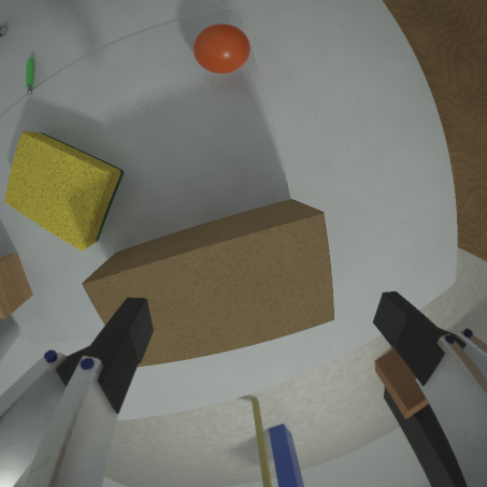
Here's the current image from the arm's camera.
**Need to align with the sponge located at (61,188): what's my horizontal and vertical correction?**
0.153 metres left; 0.056 metres up.

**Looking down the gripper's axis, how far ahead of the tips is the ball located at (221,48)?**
About 0.073 metres.

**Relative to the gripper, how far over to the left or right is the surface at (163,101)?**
0.072 metres left.

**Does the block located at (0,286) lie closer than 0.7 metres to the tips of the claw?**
Yes.

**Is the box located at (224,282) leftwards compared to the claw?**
Yes.

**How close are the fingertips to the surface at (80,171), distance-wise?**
About 0.169 metres.

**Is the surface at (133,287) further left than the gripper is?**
Yes.

